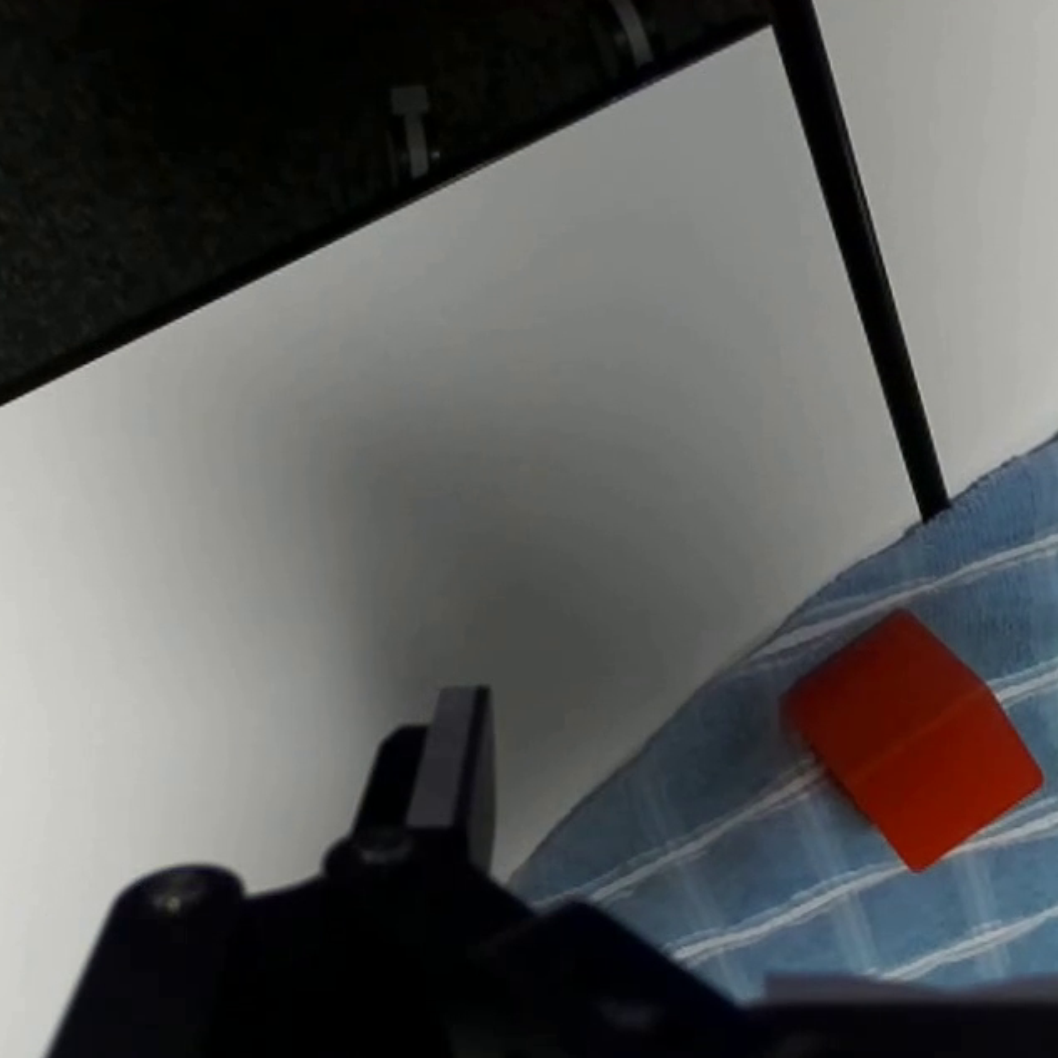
What width must the gripper clear to close on the red block?
Options: 1.2 in | 0.3 in | 2.7 in | 0.6 in
2.7 in

What's the camera's distance to the red block?
Options: 13.4 in | 8.9 in
13.4 in

